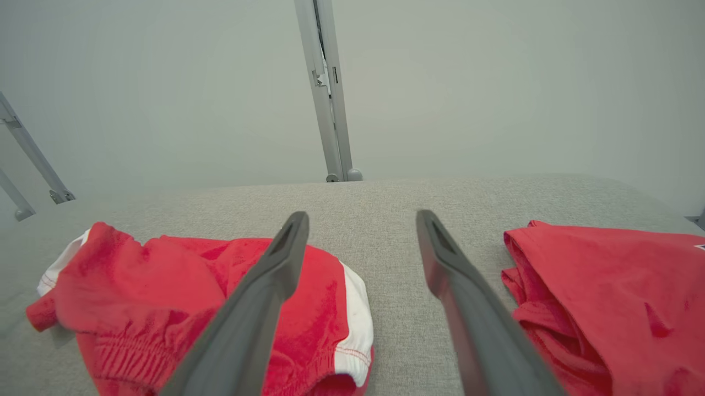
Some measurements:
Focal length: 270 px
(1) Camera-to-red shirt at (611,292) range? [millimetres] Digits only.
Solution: 171
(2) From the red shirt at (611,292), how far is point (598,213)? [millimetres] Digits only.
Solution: 175
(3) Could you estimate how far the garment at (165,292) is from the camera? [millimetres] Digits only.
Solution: 200
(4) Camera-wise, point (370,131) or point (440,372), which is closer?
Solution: point (440,372)
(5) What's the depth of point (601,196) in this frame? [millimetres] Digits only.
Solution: 331
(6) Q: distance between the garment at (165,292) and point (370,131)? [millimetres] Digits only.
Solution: 572
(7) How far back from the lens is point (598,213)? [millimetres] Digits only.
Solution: 299
